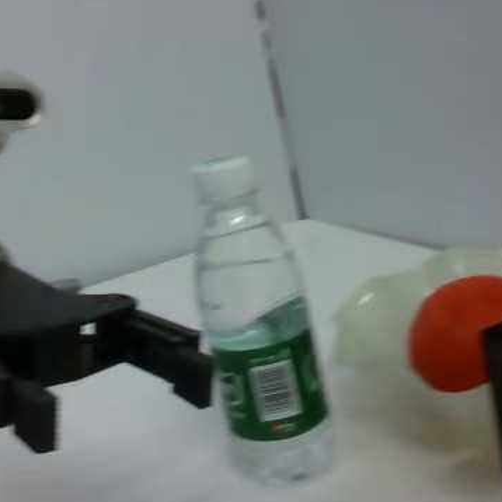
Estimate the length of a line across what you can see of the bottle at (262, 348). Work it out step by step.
True size ≈ 17.9 cm
Edge pixels: (220, 158), (293, 483)
Apparent size = sqrt((293 - 220)^2 + (483 - 158)^2) = 333 px
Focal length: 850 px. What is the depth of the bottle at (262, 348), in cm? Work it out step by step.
Depth = focal length * true size / apparent size = 850 * 17.9 / 333 = 45.7 cm
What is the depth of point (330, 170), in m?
0.931
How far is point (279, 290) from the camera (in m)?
0.442
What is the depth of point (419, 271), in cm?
59.2
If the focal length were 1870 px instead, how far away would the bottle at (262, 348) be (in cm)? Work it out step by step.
Depth = focal length * true size / apparent size = 1870 * 17.9 / 333 = 100.5 cm
